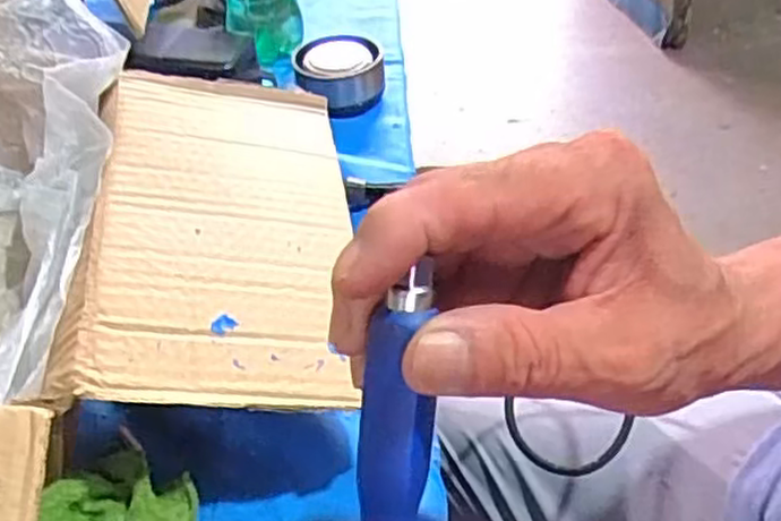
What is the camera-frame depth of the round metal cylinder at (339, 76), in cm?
61.5
